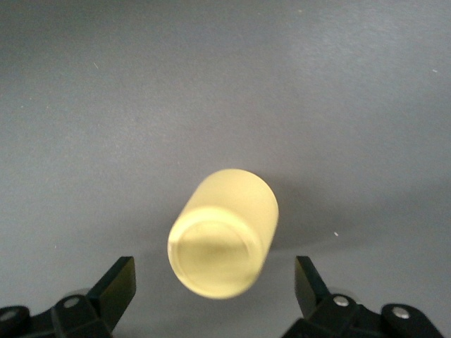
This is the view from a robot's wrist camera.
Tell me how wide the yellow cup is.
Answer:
2.2 in
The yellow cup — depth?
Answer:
5.8 in
